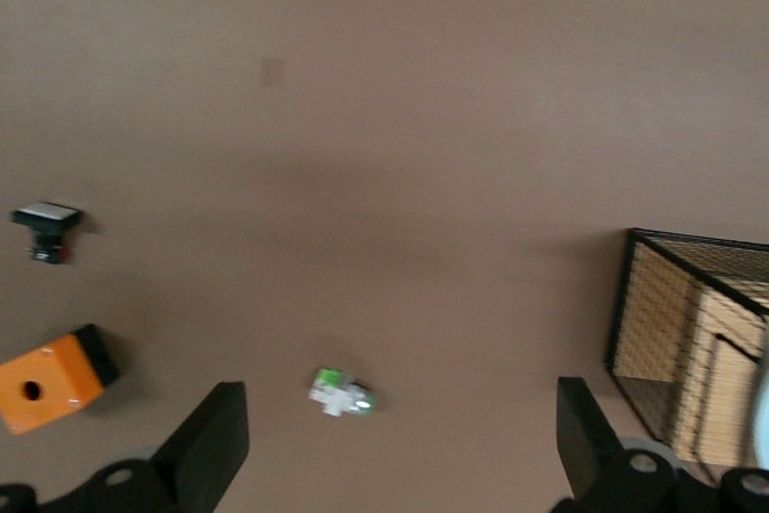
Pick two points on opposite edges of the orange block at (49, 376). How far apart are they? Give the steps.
Physical span ~ 7.2 cm
Edge pixels: (37, 349), (67, 415)
Apparent span = sqrt((67 - 37)**2 + (415 - 349)**2) = 72 px
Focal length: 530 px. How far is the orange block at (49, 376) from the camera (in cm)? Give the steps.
Distance = focal length * physical span / apparent span = 530 * 7.2 / 72 = 53.0 cm
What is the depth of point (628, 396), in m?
0.505
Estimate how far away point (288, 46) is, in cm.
53.3
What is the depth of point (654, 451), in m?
0.112
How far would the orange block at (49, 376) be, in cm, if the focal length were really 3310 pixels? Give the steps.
Distance = focal length * physical span / apparent span = 3310 * 7.2 / 72 = 331.0 cm
